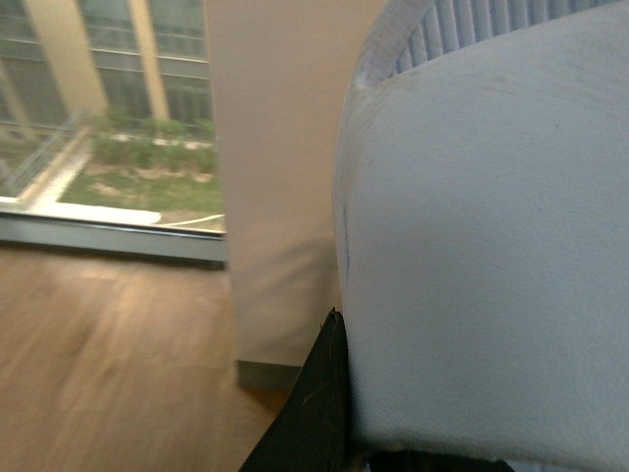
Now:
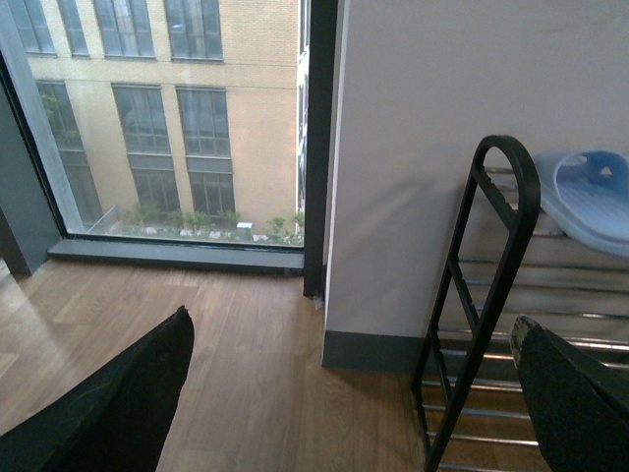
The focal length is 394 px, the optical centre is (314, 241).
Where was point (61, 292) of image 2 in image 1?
out of view
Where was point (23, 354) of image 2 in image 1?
out of view
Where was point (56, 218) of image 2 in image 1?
out of view
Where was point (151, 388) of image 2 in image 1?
on the gripper
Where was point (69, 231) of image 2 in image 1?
out of view
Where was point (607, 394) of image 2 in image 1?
on the gripper
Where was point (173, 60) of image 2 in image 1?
out of view
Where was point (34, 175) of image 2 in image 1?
out of view
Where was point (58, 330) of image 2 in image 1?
out of view
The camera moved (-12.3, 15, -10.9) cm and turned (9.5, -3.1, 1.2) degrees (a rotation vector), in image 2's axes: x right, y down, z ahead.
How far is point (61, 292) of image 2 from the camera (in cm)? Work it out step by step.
Match in image 1: out of view, so can't triangulate
Estimated depth ≈ 109.1 cm
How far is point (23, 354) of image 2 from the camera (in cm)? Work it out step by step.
Match in image 1: out of view, so can't triangulate
Estimated depth ≈ 90.8 cm
